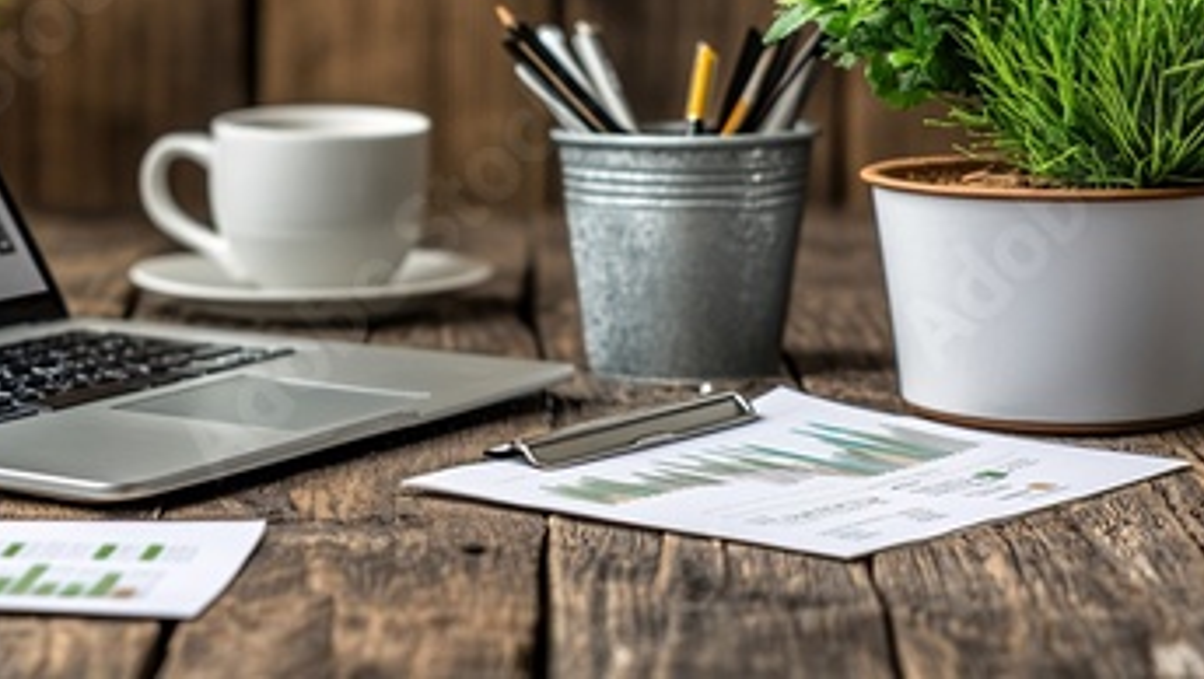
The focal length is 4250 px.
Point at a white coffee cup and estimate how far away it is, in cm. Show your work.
Position in the image: (299, 194)
Edges: (141, 194), (425, 190)
Apparent size = √((425 - 141)² + (194 - 190)²) = 284 px
Physical size ≈ 12.6 cm
Distance from the camera = focal length × physical size / apparent size = 4250 × 12.6 / 284 = 188.6 cm
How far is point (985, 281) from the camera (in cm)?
159.4
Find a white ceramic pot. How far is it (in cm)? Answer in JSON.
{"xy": [1055, 299], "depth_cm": 158.5}
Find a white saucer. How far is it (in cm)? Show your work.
Position in the image: (306, 299)
Edges: (134, 285), (491, 274)
Apparent size = √((491 - 134)² + (285 - 274)²) = 357 px
Physical size ≈ 16.2 cm
Distance from the camera = focal length × physical size / apparent size = 4250 × 16.2 / 357 = 192.9 cm
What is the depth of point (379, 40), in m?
2.31
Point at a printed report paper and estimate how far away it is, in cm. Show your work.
Position in the image: (813, 481)
Edges: (414, 488), (1177, 467)
Apparent size = √((1177 - 414)² + (488 - 467)²) = 763 px
Physical size ≈ 27.1 cm
Distance from the camera = focal length × physical size / apparent size = 4250 × 27.1 / 763 = 151.0 cm
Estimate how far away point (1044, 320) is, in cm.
158.8
